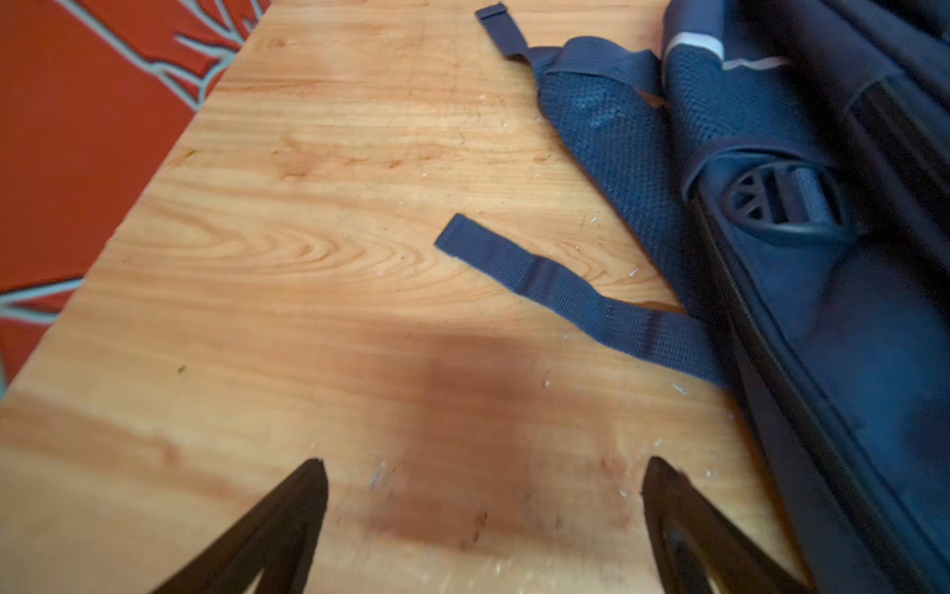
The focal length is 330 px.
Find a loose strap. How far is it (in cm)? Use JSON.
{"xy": [565, 299], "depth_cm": 17.3}
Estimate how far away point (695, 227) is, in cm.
17.1
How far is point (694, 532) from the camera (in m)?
0.07
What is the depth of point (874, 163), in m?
0.12
